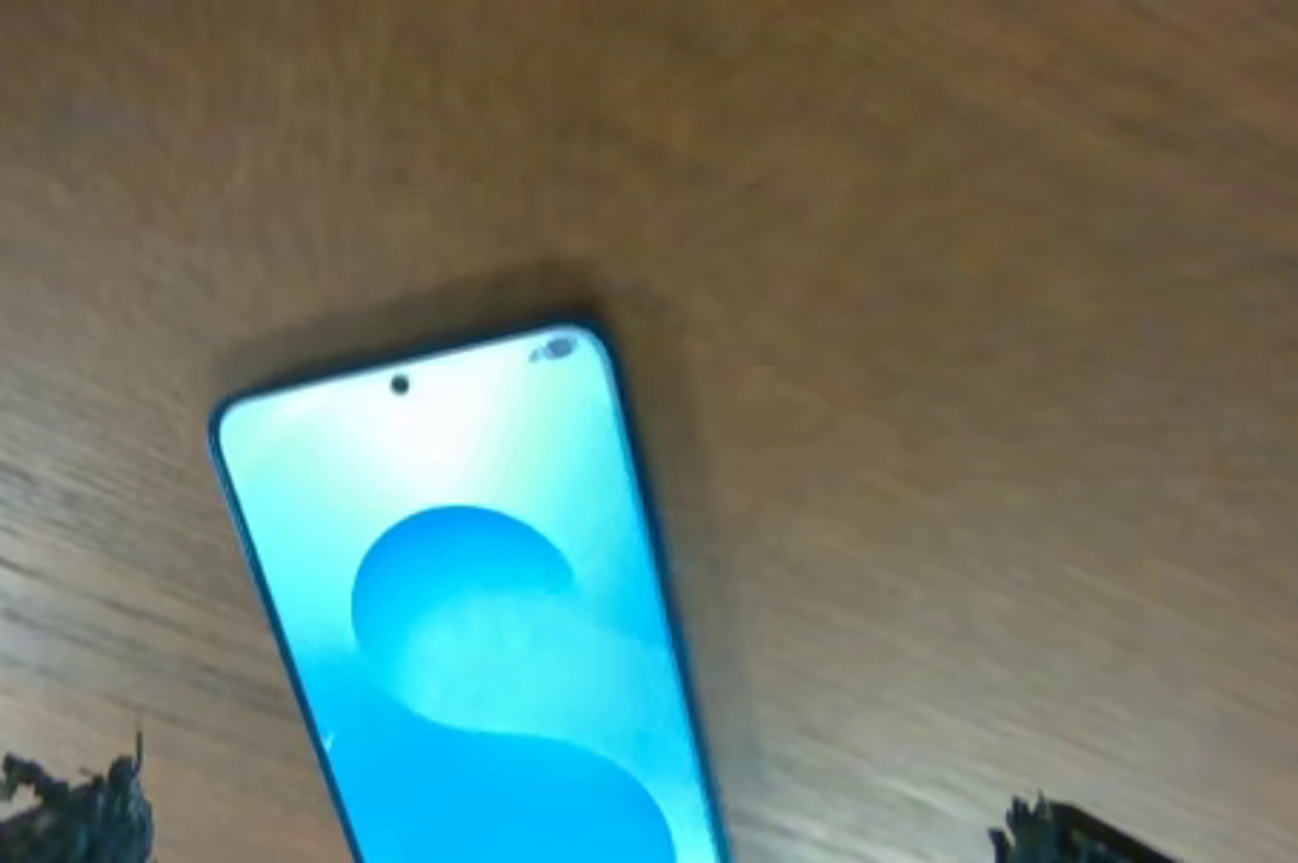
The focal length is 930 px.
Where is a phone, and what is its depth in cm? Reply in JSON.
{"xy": [436, 495], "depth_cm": 17.3}
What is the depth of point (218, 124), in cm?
16.6
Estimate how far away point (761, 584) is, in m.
0.183
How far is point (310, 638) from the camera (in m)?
0.183
